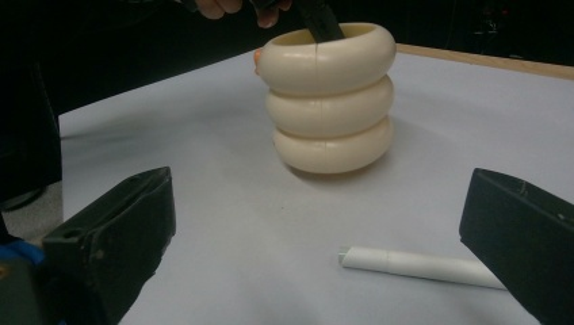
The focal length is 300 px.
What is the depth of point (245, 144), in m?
0.317
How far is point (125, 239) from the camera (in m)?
0.063
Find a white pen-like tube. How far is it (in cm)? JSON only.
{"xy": [435, 267], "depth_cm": 16.1}
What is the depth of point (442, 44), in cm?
142.8
